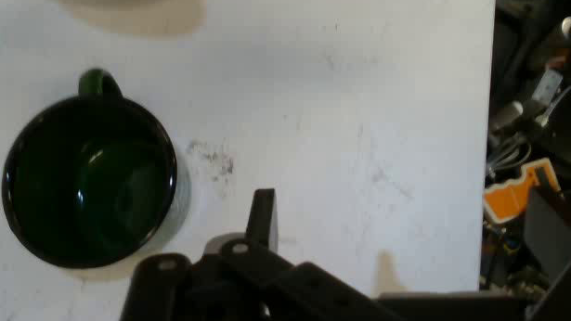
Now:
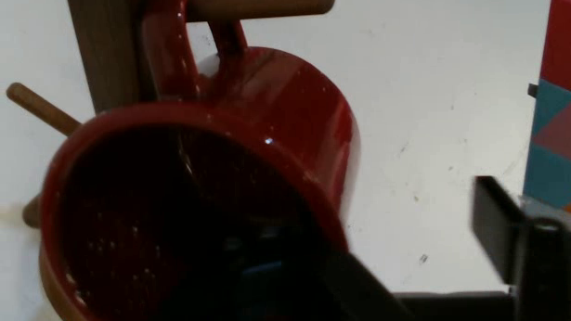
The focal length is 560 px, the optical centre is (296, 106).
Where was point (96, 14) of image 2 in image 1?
out of view
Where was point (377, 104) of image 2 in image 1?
out of view
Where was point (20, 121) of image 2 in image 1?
out of view
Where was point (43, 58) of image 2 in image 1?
out of view
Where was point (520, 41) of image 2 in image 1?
out of view
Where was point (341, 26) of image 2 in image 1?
out of view
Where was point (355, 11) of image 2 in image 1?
out of view
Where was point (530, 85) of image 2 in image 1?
out of view
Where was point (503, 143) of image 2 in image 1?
out of view
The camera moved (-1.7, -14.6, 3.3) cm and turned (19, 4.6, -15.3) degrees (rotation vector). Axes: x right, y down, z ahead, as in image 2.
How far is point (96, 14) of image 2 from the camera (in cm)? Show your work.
Same point in image 1: out of view, so can't triangulate
Depth by eye ≈ 18.0 cm
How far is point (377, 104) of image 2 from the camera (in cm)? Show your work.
Same point in image 1: out of view, so can't triangulate
Depth by eye ≈ 50.6 cm
